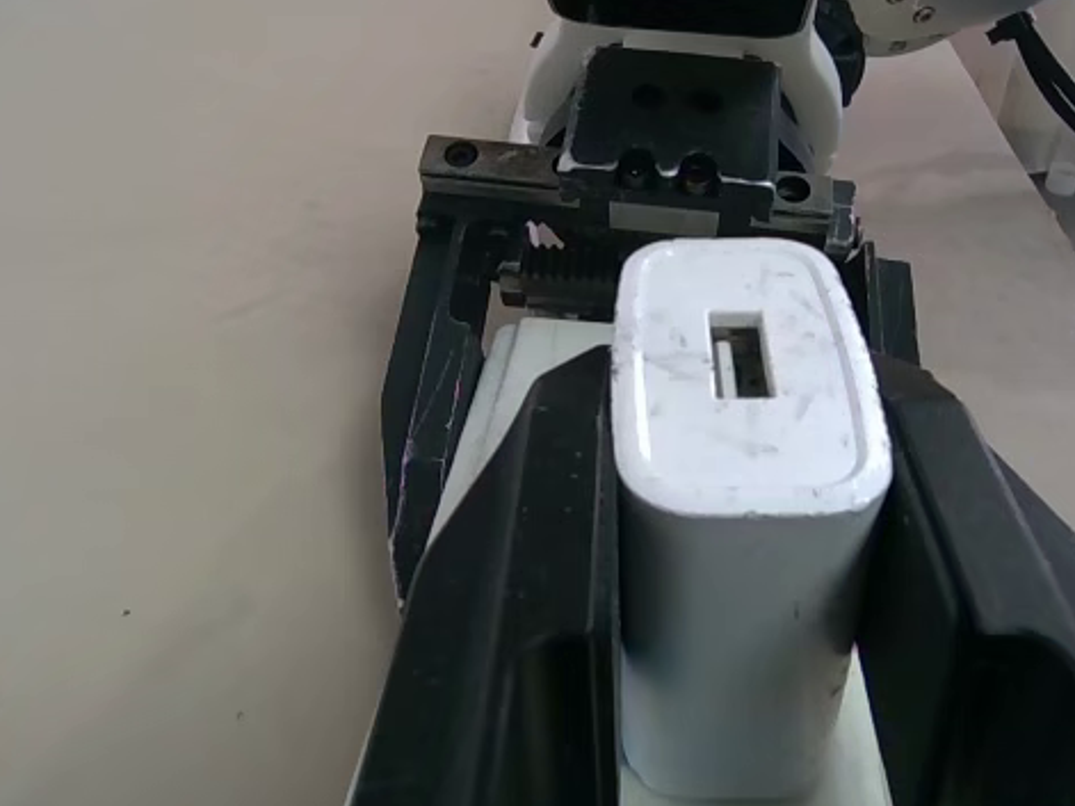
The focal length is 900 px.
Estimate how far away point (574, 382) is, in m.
0.082
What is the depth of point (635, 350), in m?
0.082
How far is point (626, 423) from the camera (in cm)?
7.4
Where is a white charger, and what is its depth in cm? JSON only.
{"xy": [747, 514], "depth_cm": 6.7}
